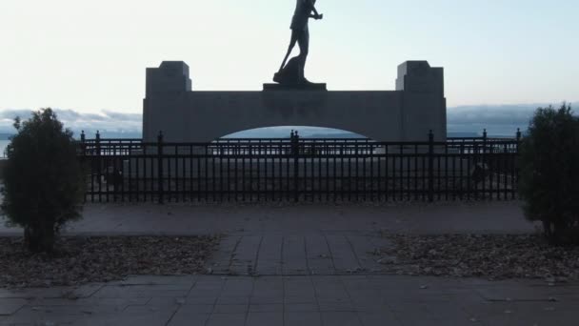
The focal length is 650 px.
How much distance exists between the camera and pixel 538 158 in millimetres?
9242

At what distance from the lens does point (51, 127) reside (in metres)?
8.91

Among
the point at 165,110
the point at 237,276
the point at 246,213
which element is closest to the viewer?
the point at 237,276

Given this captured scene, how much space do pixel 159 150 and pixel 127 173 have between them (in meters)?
4.01

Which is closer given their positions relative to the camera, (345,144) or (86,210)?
(86,210)

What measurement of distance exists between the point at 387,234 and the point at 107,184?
7.18 meters

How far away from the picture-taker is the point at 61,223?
9102 mm

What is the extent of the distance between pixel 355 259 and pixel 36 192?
4.33 meters

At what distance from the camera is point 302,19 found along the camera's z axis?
794 inches

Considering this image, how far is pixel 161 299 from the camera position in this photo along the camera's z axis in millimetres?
6680

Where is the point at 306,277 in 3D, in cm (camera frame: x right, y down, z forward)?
(19, 134, 763)

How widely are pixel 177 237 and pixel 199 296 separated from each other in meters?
3.48

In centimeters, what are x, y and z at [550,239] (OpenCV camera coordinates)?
(370, 108, 926)

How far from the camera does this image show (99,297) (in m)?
6.77

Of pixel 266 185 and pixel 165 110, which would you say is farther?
pixel 165 110

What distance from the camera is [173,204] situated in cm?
1472

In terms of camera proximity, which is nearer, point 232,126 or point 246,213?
point 246,213

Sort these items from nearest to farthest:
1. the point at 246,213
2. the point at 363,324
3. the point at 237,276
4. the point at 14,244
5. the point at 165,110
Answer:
the point at 363,324 → the point at 237,276 → the point at 14,244 → the point at 246,213 → the point at 165,110

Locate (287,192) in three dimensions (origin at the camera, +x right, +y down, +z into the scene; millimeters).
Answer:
(-55, 666, 14992)

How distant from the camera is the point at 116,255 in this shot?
8812mm

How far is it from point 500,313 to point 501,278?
4.97 ft

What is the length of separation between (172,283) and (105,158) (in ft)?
29.6

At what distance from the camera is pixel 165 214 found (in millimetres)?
13000
